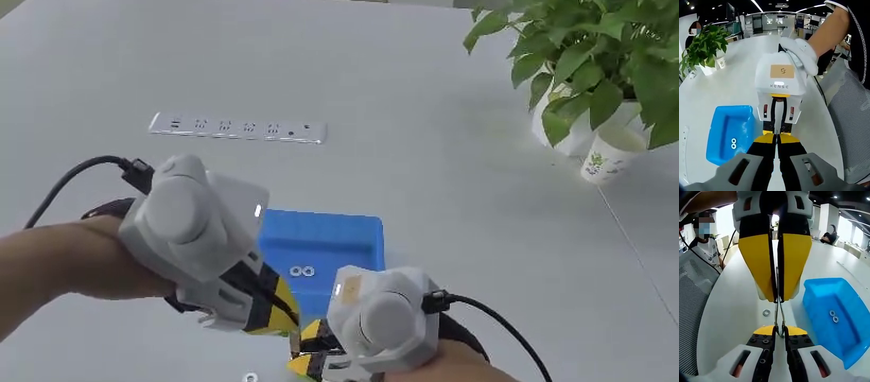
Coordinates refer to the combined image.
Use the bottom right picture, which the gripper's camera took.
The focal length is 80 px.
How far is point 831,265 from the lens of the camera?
1.037 ft

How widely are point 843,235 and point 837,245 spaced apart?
4.097 ft

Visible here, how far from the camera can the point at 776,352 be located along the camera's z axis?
102mm

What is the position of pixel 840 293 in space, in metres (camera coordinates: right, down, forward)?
(0.168, 0.018, 0.168)

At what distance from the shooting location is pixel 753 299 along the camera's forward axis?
18.7 centimetres

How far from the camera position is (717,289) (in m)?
0.214

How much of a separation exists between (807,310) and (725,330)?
167 mm

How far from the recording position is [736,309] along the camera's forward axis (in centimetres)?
16.6

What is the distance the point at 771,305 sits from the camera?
173mm

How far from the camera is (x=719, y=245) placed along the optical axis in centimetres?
261.5

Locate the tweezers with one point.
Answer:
(779, 310)

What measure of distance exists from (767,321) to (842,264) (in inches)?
18.55

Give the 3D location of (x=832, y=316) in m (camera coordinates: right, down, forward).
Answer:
(0.121, 0.062, 0.138)

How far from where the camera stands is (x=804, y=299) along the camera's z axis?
16.4 centimetres

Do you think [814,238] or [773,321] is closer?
[773,321]

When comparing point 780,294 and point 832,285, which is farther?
point 832,285

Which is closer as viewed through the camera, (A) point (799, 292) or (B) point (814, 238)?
(A) point (799, 292)

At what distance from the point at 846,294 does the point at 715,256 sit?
0.977 m
